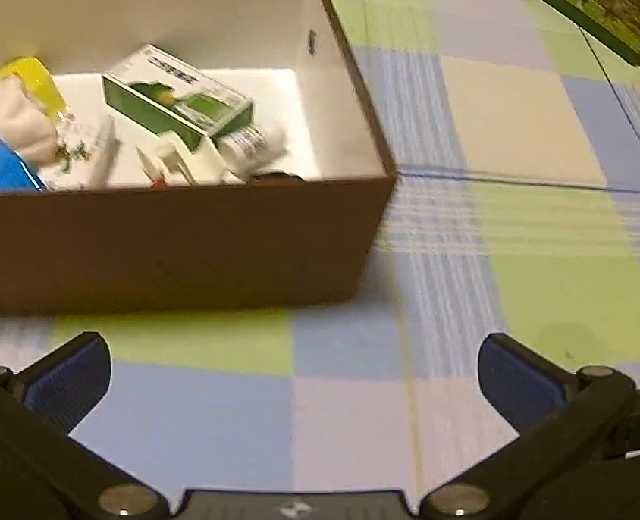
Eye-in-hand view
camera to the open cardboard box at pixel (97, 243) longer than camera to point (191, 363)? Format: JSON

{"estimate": false}

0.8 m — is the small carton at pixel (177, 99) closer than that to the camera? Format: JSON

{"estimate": true}

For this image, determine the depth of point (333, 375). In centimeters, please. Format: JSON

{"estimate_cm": 33.7}

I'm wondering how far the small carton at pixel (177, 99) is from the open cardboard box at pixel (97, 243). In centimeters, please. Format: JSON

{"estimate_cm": 18.0}

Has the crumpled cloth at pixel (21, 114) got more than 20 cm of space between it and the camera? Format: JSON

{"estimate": true}

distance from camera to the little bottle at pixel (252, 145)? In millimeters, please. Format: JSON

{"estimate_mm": 405}

